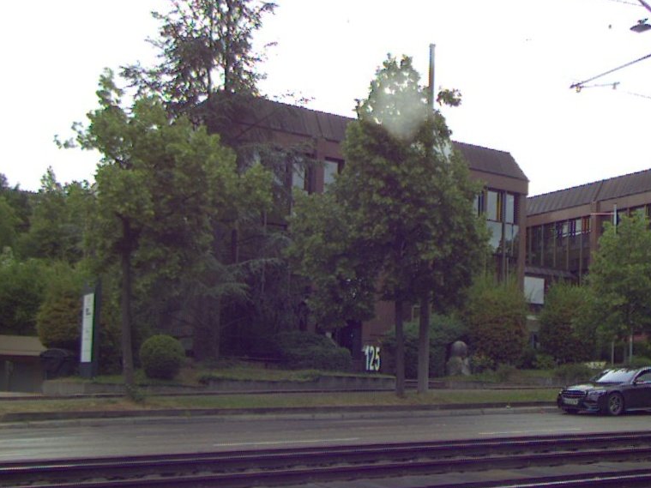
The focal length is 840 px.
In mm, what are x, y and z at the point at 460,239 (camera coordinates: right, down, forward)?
(3906, -92, 24541)

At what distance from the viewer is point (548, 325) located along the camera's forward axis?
4132 centimetres

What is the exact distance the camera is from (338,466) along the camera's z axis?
31.6ft

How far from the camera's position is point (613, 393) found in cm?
2521

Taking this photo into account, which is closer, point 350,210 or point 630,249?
point 350,210

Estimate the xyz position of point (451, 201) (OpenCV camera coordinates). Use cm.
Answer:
(361, -114, 2440)

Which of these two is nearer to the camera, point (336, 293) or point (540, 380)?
point (336, 293)

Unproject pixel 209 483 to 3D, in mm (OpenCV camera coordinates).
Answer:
(-1234, 2443, 8780)

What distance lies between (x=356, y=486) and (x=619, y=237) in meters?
26.0

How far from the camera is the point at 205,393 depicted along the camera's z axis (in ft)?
75.3

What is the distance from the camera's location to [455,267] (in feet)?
80.6

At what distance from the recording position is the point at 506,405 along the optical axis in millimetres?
26114

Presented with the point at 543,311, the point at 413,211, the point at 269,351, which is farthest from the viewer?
the point at 543,311

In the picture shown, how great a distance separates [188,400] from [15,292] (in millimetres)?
18340

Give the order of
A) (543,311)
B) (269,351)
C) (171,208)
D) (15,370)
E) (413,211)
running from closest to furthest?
(171,208)
(413,211)
(269,351)
(15,370)
(543,311)

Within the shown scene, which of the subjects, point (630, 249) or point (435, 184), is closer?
point (435, 184)

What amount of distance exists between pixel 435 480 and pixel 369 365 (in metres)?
28.2

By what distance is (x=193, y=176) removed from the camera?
21102 mm

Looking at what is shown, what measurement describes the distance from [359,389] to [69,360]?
9518 mm

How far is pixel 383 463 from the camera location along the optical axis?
989 centimetres

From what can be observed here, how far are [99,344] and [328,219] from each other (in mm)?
9351

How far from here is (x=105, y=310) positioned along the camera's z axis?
92.3 ft

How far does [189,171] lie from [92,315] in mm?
6936
